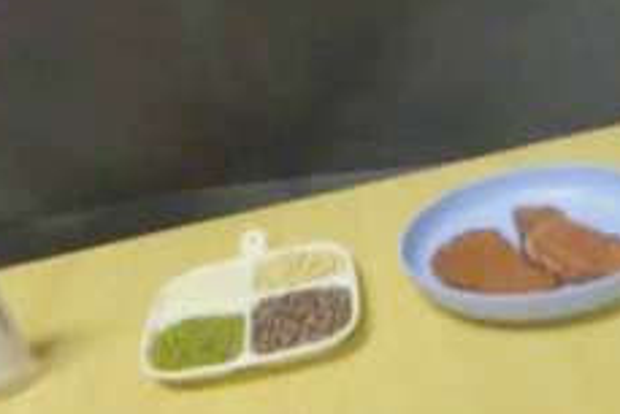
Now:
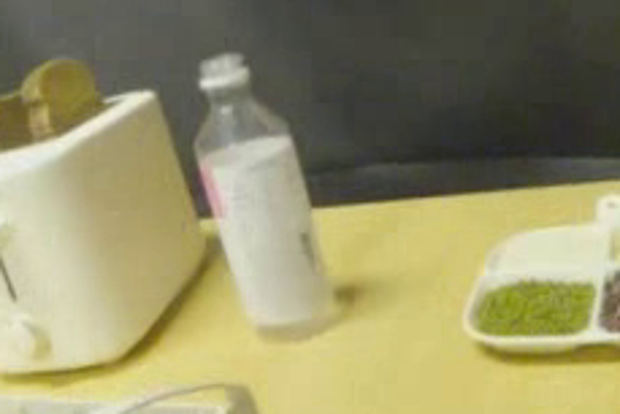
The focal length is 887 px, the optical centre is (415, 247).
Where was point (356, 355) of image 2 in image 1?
[56, 403]
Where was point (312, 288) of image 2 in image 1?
[11, 351]
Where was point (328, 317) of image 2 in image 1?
[29, 374]
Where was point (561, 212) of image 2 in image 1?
[211, 250]
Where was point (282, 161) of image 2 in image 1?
out of view
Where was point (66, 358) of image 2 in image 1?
out of view
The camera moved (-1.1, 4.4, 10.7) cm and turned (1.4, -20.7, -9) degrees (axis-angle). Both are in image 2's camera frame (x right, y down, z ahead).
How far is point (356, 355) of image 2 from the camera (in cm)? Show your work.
Match in image 1: (56, 403)
Lens distortion: too large to triangulate
Estimated depth ≈ 52.0 cm
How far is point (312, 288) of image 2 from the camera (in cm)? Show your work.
Match in image 1: (11, 351)
Lens distortion: too large to triangulate
Estimated depth ≈ 54.9 cm
